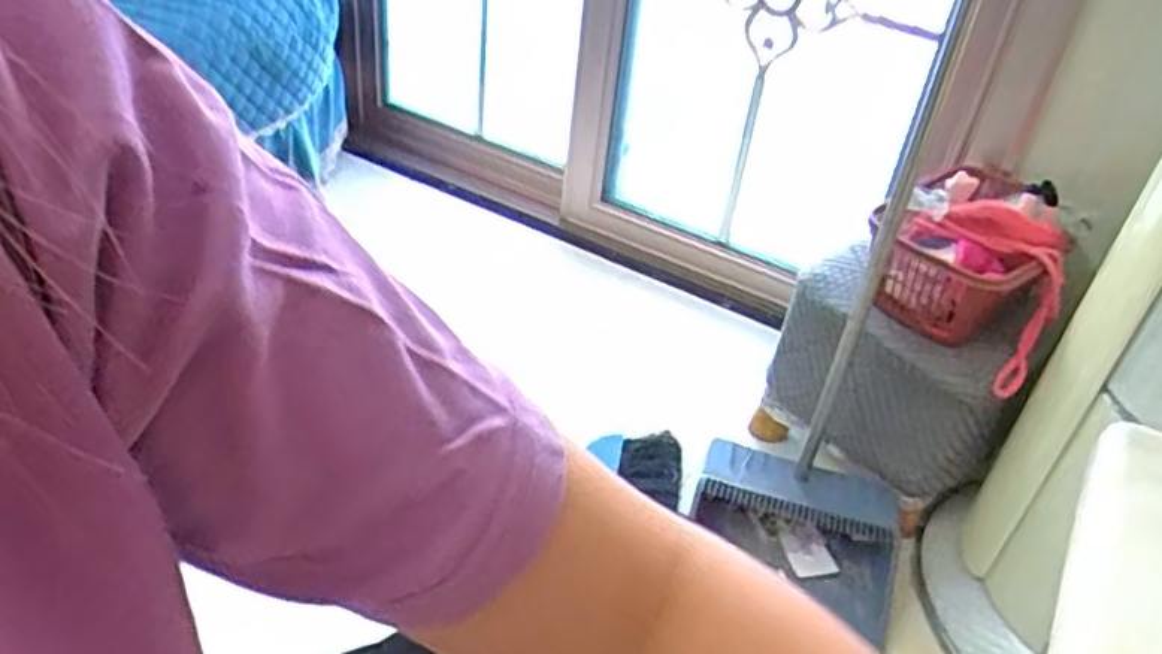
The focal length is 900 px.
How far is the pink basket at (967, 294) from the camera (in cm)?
120.4
